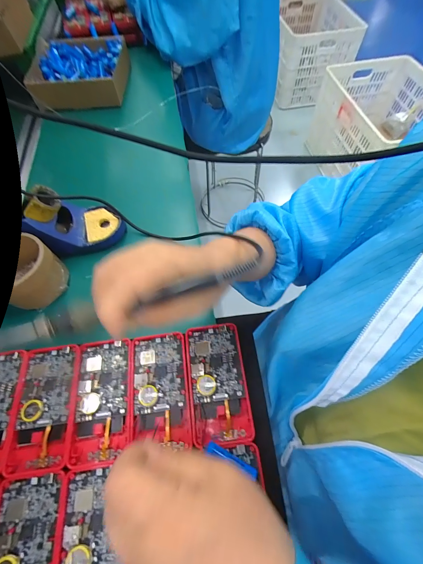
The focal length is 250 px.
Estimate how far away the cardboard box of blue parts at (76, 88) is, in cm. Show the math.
Edges: (24, 76), (129, 76)
True span ≈ 25.0 cm
Span in the image = 129 - 24 = 105 px
Distance = focal length * true span / span in the image = 250 * 25.0 / 105 = 59.5 cm
